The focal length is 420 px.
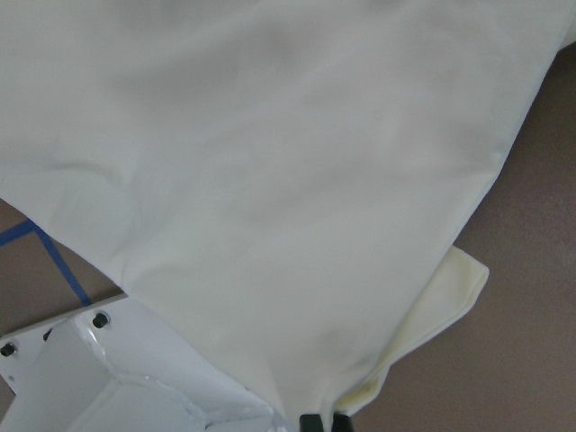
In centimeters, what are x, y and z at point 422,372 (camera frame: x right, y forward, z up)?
(9.4, 29.2, -11.1)

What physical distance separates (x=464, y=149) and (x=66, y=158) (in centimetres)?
26.1

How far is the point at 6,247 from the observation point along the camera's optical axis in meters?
0.36

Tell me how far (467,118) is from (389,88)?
0.145ft

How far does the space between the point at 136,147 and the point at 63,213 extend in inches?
3.03

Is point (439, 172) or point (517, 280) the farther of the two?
point (517, 280)

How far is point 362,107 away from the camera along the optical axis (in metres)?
0.23

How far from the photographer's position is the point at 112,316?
14.17 inches

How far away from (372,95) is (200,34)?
108 millimetres

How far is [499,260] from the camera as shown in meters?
0.25

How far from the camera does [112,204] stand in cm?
28.6

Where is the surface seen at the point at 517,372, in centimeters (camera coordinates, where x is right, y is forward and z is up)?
(14.9, 27.1, -10.3)

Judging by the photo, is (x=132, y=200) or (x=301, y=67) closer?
(x=301, y=67)

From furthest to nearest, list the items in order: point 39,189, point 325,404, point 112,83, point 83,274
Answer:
point 83,274
point 39,189
point 112,83
point 325,404

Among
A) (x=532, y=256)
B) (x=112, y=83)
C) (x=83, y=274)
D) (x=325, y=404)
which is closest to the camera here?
(x=325, y=404)

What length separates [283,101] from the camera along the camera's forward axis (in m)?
0.24

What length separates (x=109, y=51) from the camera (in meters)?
0.27

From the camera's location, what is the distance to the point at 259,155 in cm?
25.0

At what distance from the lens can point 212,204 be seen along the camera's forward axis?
0.870ft

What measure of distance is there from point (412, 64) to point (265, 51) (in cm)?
8.2

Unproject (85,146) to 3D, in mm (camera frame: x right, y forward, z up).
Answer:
(-140, 286, 47)

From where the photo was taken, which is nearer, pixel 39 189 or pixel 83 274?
pixel 39 189

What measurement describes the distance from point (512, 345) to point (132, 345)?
29.9cm
